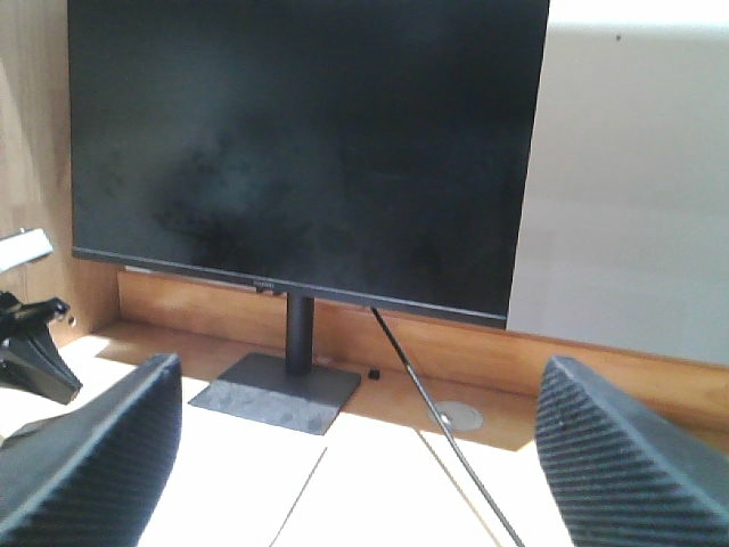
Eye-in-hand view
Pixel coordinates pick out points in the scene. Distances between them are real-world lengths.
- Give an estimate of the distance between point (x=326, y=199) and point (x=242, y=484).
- 29.3 centimeters.
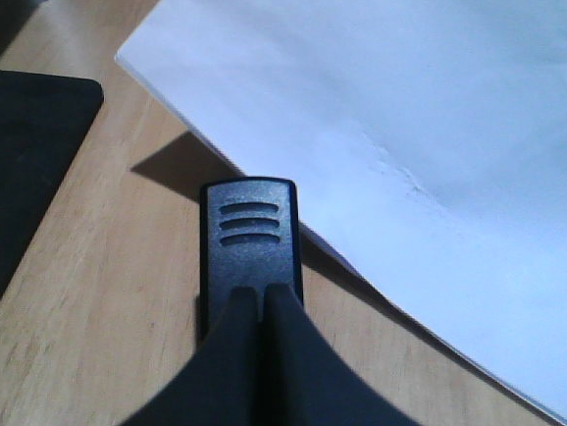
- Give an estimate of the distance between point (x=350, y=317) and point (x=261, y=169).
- 7.8 centimeters.
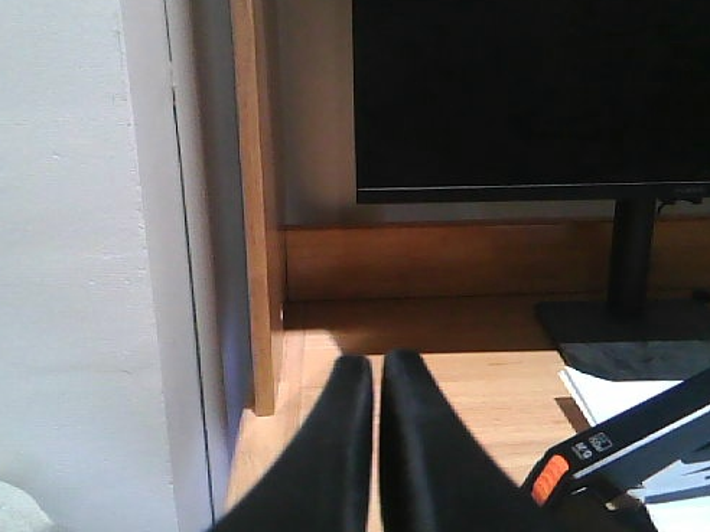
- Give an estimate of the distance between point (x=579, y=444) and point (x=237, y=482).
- 21.3 centimeters.
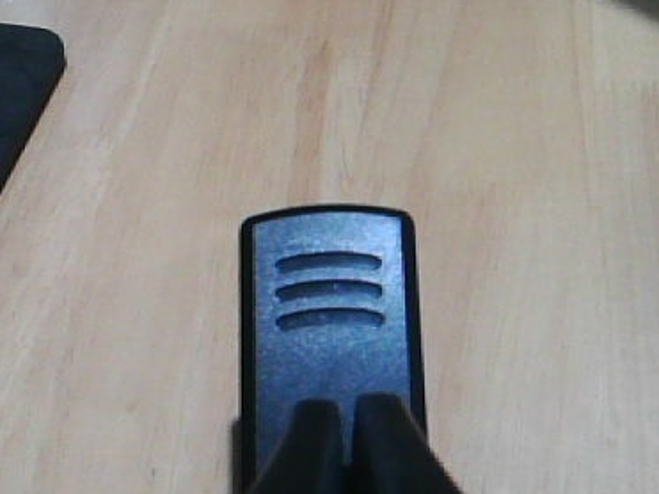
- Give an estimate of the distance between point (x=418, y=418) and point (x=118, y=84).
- 22.9 centimeters.
